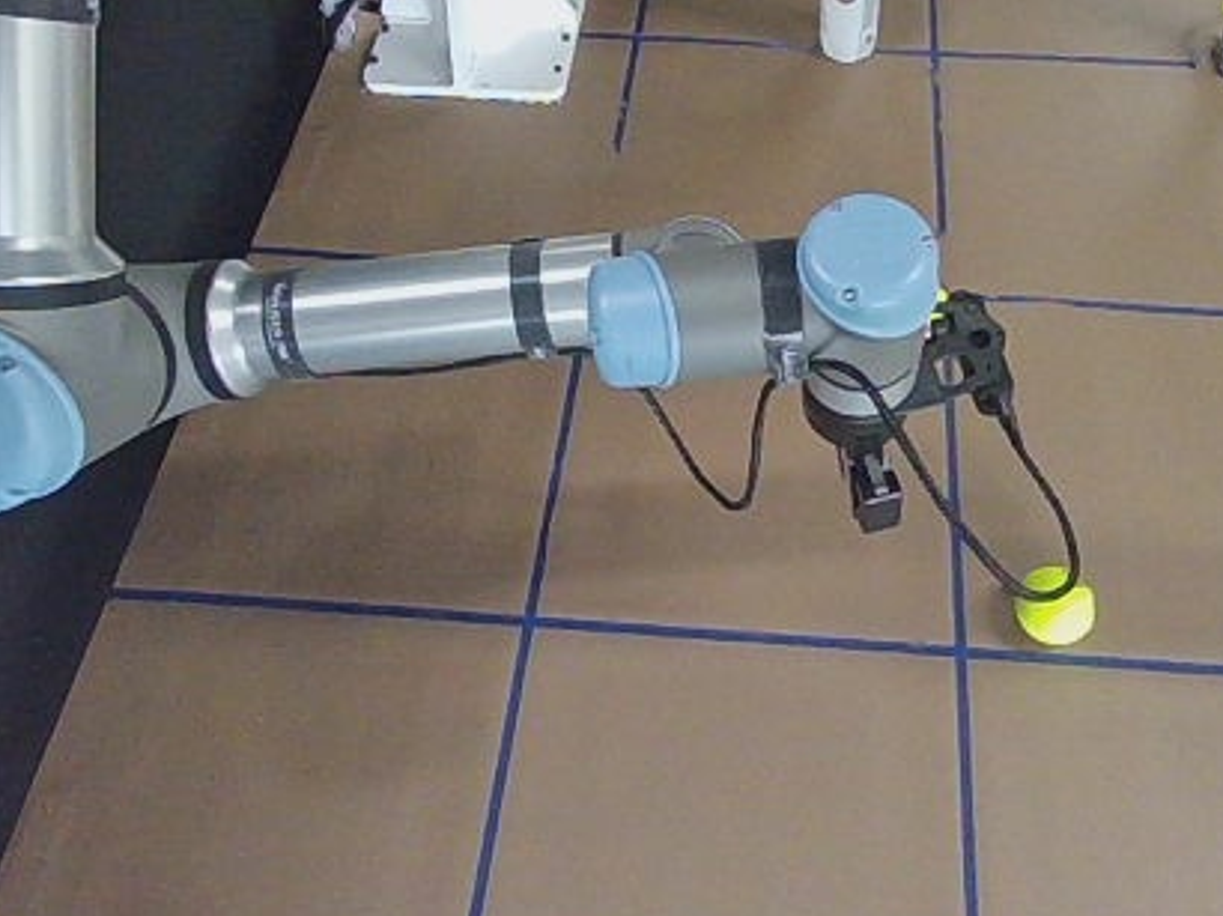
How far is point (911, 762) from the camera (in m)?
0.953
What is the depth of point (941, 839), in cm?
91.5
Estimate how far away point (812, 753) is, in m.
0.956
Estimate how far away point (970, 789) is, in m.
0.938
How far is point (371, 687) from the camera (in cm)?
98.5
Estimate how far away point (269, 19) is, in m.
1.486
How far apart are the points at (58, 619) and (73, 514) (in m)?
0.104
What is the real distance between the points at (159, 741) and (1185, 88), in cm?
135.4
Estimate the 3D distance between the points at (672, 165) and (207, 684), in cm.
74.1
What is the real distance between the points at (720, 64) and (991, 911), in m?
1.011
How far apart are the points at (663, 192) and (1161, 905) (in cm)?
87.2
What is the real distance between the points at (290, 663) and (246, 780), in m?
0.101
